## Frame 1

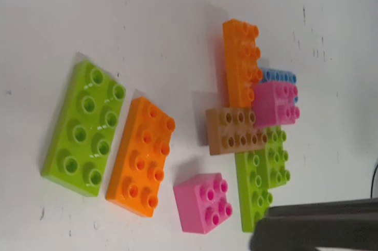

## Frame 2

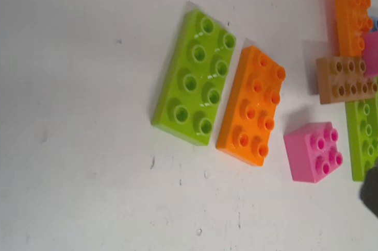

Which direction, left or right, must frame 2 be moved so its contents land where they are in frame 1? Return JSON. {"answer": "left"}
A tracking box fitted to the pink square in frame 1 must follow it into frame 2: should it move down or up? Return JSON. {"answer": "up"}
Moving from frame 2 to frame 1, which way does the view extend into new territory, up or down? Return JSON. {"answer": "up"}
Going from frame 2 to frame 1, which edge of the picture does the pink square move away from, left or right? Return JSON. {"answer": "right"}
